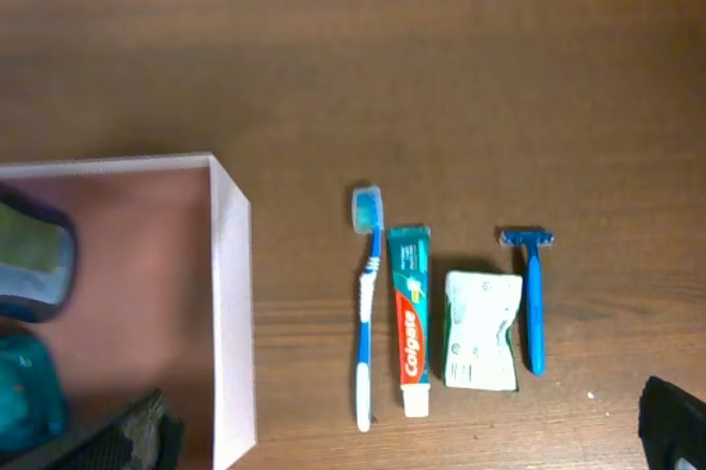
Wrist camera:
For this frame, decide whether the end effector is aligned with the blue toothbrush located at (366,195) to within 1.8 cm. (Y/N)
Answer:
N.
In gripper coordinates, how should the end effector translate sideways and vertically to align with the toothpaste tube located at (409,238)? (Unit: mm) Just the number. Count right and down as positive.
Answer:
[18, 73]
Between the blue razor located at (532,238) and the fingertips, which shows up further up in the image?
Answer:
The blue razor located at (532,238).
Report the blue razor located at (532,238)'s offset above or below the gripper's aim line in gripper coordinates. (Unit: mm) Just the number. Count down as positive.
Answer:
74
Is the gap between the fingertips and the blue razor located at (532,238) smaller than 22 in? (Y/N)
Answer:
Y.
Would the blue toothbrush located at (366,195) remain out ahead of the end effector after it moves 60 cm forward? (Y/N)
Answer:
N.
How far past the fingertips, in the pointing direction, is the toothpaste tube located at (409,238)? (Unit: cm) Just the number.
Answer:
26.5
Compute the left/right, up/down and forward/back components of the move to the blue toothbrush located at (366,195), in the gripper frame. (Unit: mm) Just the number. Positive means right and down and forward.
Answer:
[-18, 42, 281]
